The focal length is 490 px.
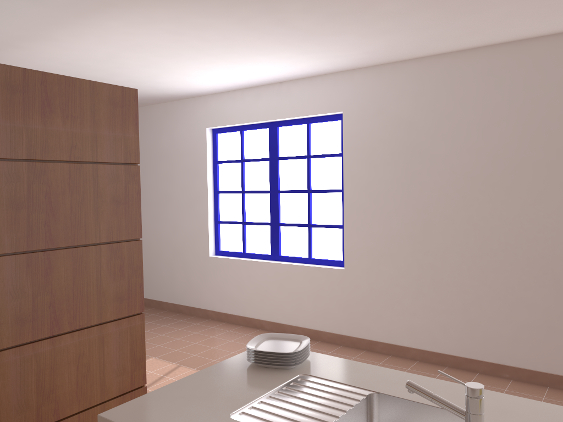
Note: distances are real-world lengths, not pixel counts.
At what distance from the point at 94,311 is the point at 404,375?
1.52m

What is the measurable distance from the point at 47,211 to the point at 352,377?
4.96ft

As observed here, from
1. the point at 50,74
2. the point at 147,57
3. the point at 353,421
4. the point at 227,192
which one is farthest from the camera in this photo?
the point at 227,192

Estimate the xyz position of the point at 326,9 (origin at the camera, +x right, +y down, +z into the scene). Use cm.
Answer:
(26, -118, 284)

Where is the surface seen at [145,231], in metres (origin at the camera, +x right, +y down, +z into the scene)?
(-1.70, 0.26, 6.10)

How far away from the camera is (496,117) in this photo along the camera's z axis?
11.9 feet

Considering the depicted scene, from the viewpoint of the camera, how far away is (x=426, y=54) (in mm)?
3839

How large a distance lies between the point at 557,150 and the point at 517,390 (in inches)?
67.5

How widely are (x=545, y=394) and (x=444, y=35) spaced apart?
258 centimetres

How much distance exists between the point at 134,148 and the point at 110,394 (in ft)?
4.18

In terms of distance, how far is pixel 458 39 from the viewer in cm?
347

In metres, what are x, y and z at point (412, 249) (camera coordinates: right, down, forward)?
(1.09, 0.32, 4.07)

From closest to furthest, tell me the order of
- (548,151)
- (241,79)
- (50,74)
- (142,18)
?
(50,74) → (142,18) → (548,151) → (241,79)

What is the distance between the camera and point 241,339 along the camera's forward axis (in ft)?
15.5

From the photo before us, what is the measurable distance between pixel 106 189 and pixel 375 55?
7.95 ft

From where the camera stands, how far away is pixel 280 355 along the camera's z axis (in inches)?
69.1

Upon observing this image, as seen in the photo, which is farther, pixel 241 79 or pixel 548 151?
pixel 241 79

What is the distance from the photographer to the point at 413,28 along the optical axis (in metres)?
3.22

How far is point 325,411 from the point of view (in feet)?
4.76

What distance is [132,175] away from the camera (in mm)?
2565

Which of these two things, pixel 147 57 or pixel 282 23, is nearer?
pixel 282 23

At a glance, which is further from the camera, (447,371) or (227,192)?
(227,192)

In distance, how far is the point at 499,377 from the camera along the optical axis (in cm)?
370
